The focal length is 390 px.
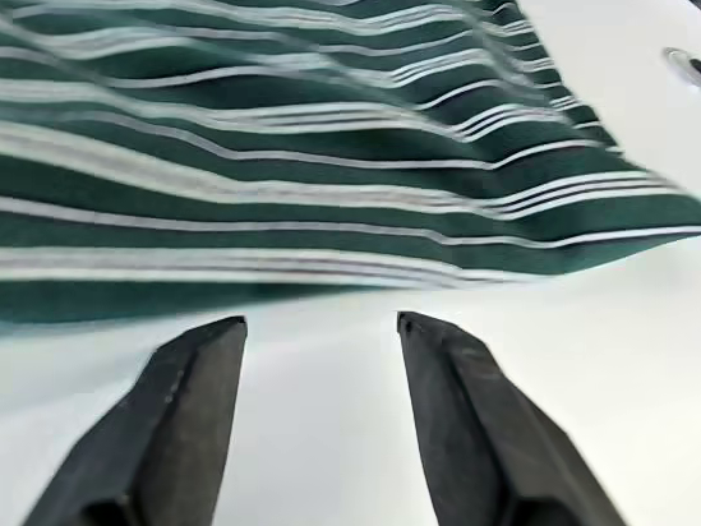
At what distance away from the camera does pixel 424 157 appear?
0.18 metres

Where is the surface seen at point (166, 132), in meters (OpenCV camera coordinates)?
(-0.069, -0.049, 0.146)

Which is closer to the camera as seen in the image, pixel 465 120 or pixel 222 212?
pixel 222 212

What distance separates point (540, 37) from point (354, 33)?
14.5 centimetres

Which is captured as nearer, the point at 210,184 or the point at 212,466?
the point at 212,466

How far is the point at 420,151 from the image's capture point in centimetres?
18.0

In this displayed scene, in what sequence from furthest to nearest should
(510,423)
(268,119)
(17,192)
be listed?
(268,119), (17,192), (510,423)

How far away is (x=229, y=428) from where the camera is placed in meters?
0.08

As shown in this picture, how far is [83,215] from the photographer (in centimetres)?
12.2

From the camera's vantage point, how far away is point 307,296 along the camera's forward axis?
135 mm

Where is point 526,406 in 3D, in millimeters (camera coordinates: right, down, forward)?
(28, 23, 61)

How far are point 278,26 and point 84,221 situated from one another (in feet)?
0.50

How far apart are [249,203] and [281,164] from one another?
0.081ft

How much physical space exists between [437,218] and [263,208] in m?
0.07

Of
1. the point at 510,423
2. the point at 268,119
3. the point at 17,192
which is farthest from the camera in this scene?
the point at 268,119

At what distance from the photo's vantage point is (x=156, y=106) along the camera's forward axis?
0.15 metres

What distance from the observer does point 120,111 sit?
145mm

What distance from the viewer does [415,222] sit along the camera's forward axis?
6.34 inches

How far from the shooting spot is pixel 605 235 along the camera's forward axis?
6.75 inches

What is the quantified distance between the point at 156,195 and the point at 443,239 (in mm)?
110

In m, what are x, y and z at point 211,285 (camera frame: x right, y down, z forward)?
(-0.046, 0.007, 0.126)

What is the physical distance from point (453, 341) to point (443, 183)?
0.12m

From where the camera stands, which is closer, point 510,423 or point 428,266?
point 510,423
